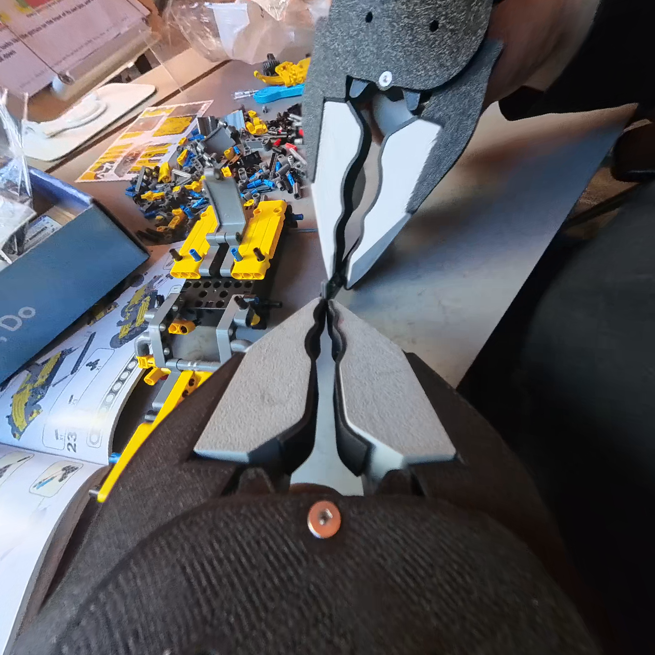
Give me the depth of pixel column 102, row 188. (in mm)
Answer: About 344 mm
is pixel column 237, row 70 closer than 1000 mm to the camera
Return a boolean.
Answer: True
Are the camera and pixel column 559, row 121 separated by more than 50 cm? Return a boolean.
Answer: False
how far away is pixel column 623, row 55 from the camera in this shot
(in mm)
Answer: About 170 mm
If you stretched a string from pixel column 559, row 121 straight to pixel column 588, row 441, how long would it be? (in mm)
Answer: About 296 mm
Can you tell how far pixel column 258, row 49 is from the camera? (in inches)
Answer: About 17 in
